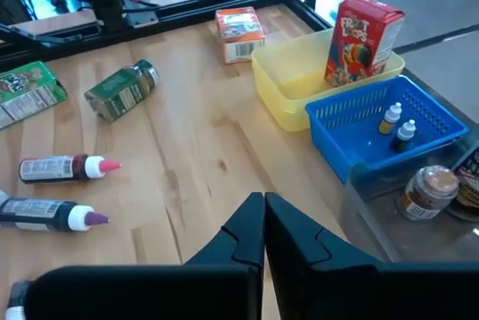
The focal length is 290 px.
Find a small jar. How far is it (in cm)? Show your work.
Position in the image: (431, 190)
Opposite edges: (404, 216), (450, 170)
Size in pixels = √((450 - 404)² + (216 - 170)²) = 65 px
True size ≈ 6.6 cm
Distance from the camera = focal length · true size / size in pixels = 290 · 6.6 / 65 = 29.4 cm
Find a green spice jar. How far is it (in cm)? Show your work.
Position in the image: (125, 88)
Opposite edges: (94, 110), (155, 69)
Size in pixels = √((155 - 94)² + (110 - 69)²) = 73 px
True size ≈ 11.2 cm
Distance from the camera = focal length · true size / size in pixels = 290 · 11.2 / 73 = 44.5 cm
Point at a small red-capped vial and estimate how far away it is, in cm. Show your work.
Position in the image: (82, 167)
Opposite edges: (19, 171), (120, 165)
Size in pixels = √((120 - 19)² + (171 - 165)²) = 101 px
True size ≈ 12.0 cm
Distance from the camera = focal length · true size / size in pixels = 290 · 12.0 / 101 = 34.5 cm
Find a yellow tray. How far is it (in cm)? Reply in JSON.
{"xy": [289, 62], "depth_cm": 45.2}
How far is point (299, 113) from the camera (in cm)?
36.8
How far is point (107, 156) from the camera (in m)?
0.400
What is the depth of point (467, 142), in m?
0.301
